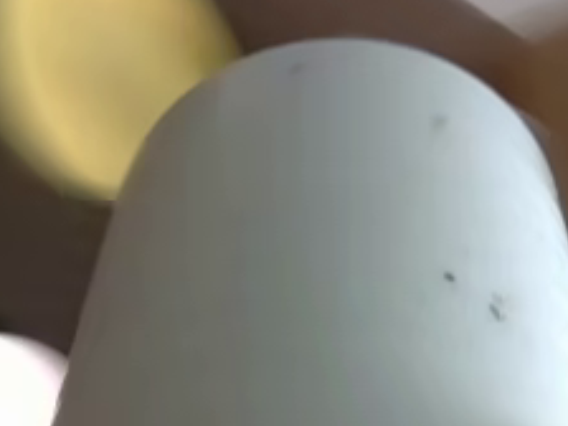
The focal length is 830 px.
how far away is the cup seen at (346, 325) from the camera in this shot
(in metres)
about 0.076 metres
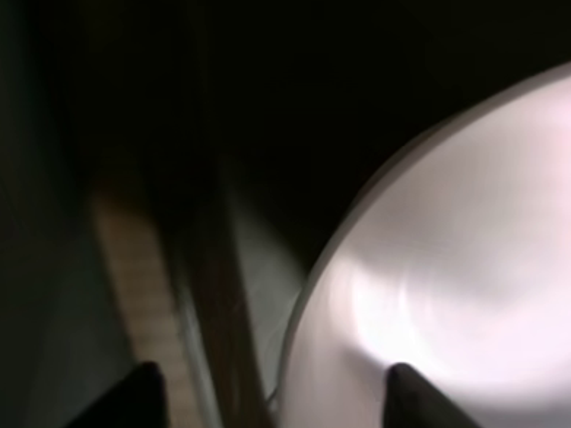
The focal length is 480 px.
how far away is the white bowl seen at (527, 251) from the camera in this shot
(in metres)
about 0.113 metres
